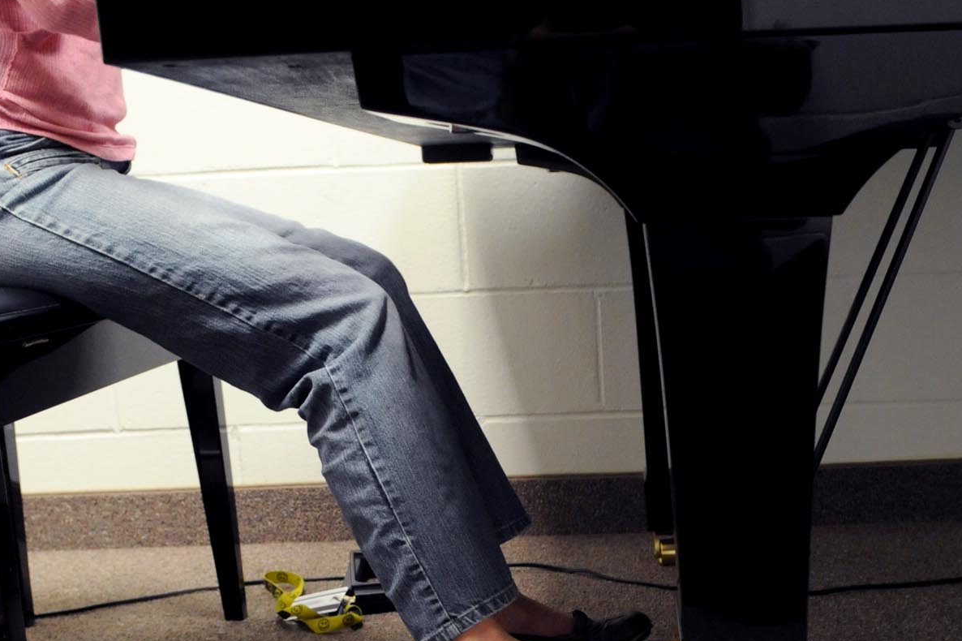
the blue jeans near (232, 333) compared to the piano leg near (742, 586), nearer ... piano leg
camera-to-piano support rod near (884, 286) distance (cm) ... 212
